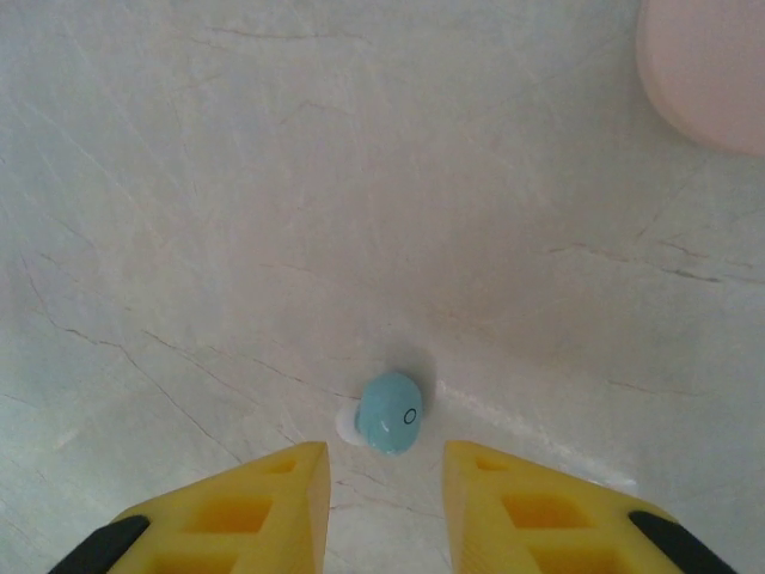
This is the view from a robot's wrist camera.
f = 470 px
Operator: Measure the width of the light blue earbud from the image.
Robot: 0.016m
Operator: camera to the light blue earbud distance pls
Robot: 0.115m
